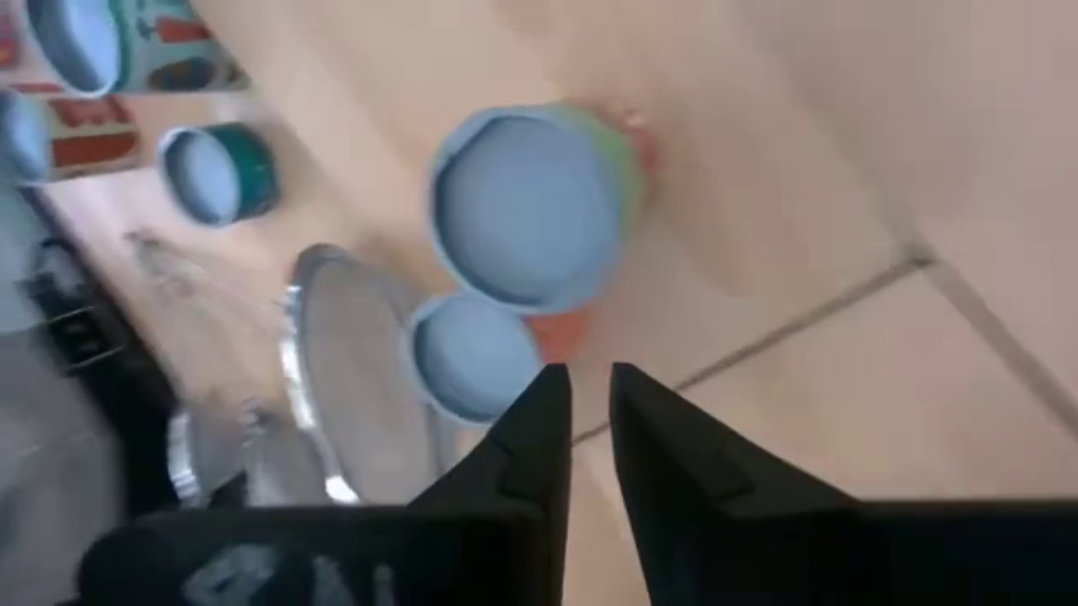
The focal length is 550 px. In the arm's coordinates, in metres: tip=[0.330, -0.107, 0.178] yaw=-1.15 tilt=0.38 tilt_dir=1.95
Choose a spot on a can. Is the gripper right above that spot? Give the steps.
Can: at (529, 201)
Where the gripper would land: (688, 242)
Gap right in the image ~ -0.037 m
Gap up in the image ~ 0.028 m
Image right, in the arm's axes = (cos(yaw), sin(yaw)) = (cos(-1.15), sin(-1.15)) = (0.408, -0.913)
Image up, in the arm's axes = (-sin(yaw), cos(yaw)) = (0.913, 0.408)
Move = gap right * image right + gap up * image up = -0.037 * (0.408, -0.913) + 0.028 * (0.913, 0.408) = (0.010, 0.045) m
New position = tip + move = (0.330, -0.107) + (0.010, 0.045) = (0.340, -0.062) m
Distance to move = sqrt(0.010**2 + 0.045**2) = 0.046 m
Lined up (within 0.02 m)? 0.046 >= 0.02, so no
